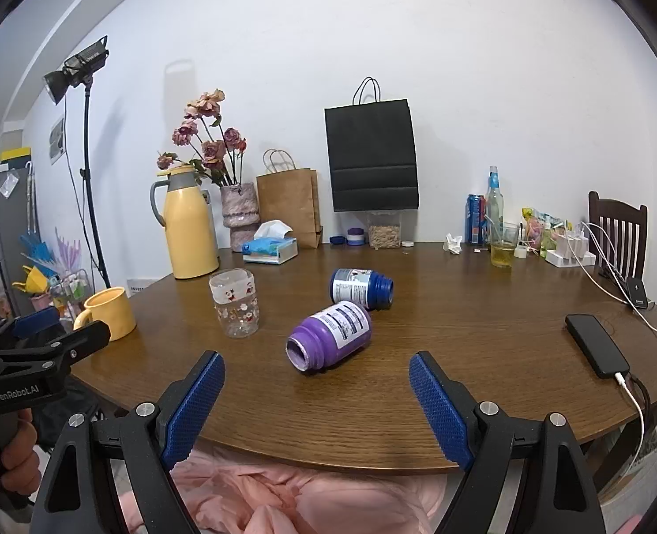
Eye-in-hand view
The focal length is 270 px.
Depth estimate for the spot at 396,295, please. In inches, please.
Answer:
19.2 inches
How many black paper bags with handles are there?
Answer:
There is one black paper bag.
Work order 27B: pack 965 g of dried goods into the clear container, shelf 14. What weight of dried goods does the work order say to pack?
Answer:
965 g
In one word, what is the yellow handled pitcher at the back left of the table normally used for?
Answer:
Pouring
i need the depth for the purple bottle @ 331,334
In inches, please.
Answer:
11.3 inches
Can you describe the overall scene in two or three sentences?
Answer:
A dark wooden table stands against a white wall, holding assorted household items such as bottles, a pitcher, a vase of flowers, paper bags and a charging device. Two black gripper arms with blue textured pads reach in from the bottom of the view. A chair stands behind the table on the right, and a black lamp on a pole stands on the left.
